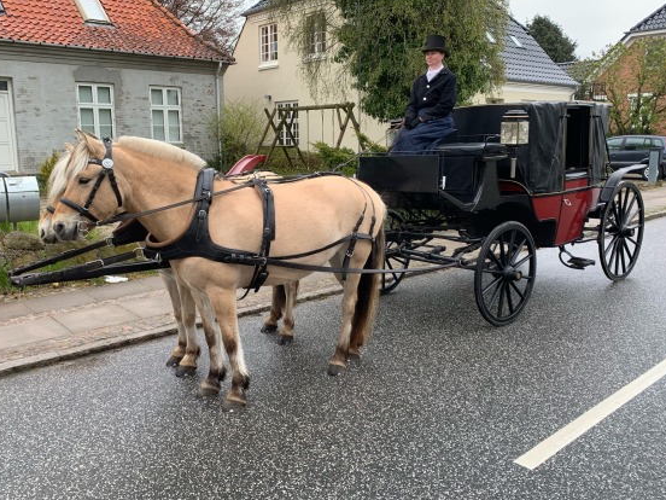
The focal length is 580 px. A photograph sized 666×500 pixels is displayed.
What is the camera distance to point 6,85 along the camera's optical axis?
1437 cm

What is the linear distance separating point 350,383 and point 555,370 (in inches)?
64.7

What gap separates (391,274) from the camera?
7205mm

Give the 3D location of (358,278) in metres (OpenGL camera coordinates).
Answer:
(0.21, -0.23, -4.81)

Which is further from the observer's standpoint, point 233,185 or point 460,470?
point 233,185

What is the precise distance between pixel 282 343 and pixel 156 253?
1785 millimetres

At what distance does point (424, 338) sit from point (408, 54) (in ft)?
27.4

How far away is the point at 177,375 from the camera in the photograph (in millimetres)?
4496

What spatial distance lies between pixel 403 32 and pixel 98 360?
32.2 feet

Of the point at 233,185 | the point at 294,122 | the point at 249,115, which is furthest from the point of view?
the point at 294,122

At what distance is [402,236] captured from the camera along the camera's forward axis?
6.23 metres

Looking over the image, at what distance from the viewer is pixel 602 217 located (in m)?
6.91

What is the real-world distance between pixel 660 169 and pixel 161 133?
56.7ft

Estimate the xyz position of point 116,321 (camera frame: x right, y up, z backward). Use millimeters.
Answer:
(-2140, -709, -5671)

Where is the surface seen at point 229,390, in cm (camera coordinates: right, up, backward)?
(-72, -98, -404)

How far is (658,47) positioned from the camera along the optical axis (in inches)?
952

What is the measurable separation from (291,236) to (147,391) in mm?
1567

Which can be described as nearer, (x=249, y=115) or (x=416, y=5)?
(x=416, y=5)

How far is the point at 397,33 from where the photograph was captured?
40.5 feet

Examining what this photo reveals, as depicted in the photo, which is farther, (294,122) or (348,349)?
(294,122)

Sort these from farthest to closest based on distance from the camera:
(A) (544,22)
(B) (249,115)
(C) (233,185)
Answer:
1. (A) (544,22)
2. (B) (249,115)
3. (C) (233,185)

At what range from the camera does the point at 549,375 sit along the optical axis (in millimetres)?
4553

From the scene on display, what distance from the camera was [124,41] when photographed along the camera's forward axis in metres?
15.8
